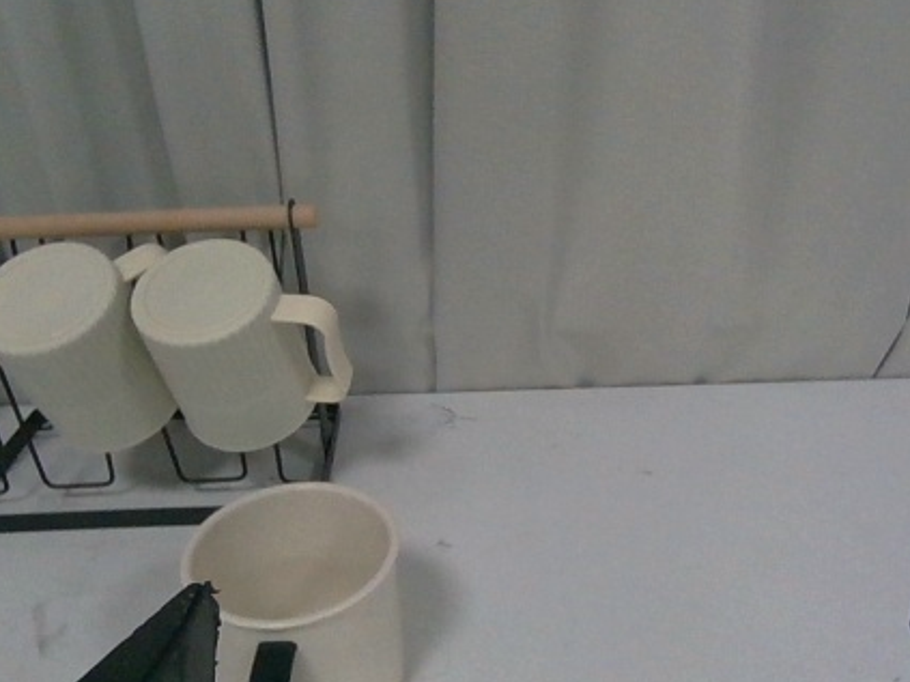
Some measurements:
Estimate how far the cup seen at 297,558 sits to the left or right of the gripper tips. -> Left 9 centimeters
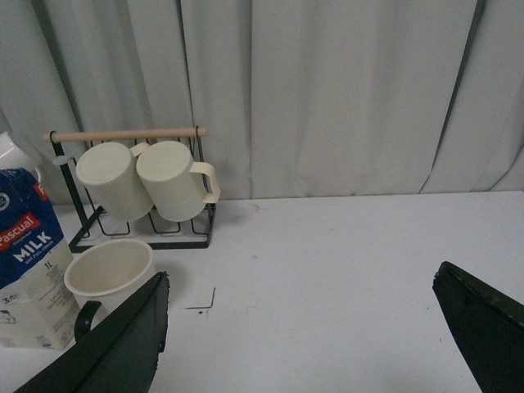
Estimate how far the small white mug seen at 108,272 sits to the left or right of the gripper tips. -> Left 20 centimeters
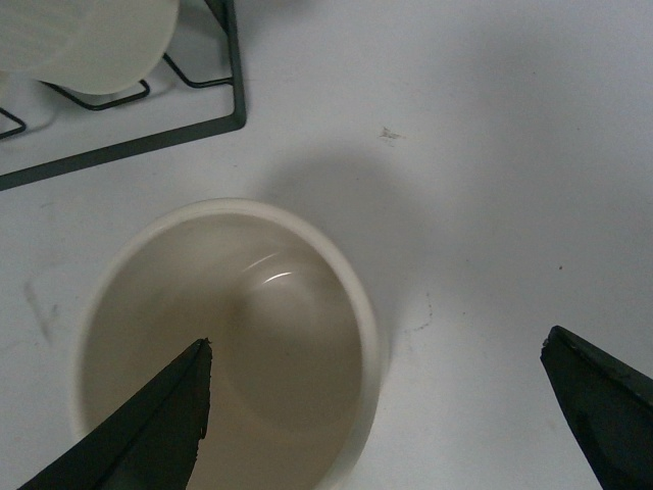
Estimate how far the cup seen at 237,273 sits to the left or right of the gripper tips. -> Left 5 centimeters
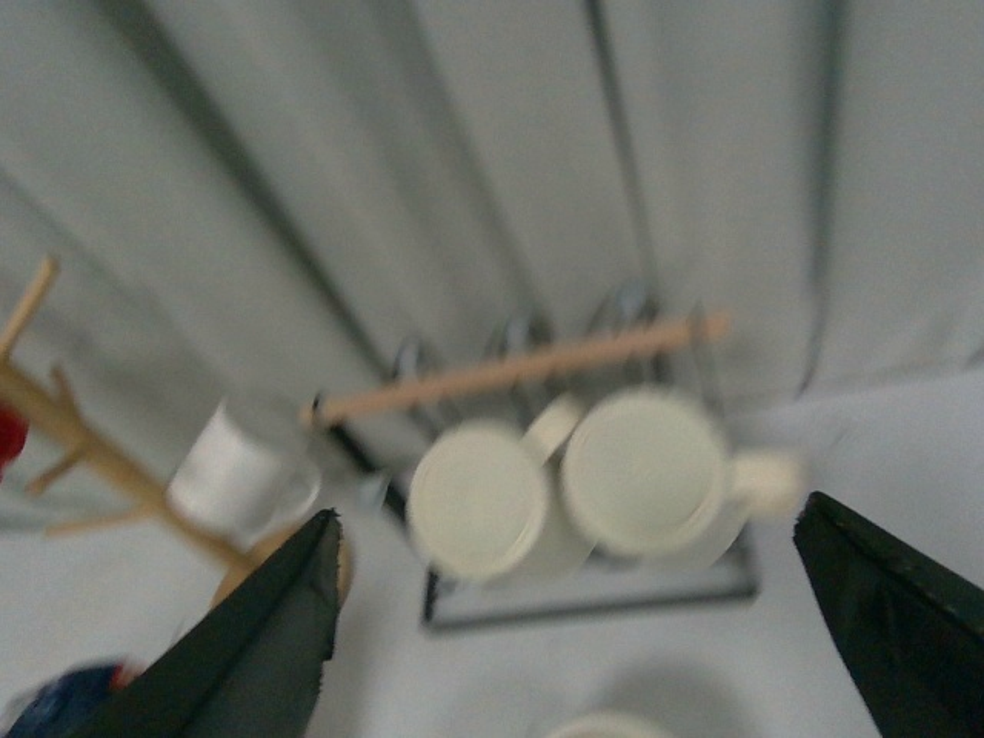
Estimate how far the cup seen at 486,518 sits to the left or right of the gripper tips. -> Left 1 centimeter
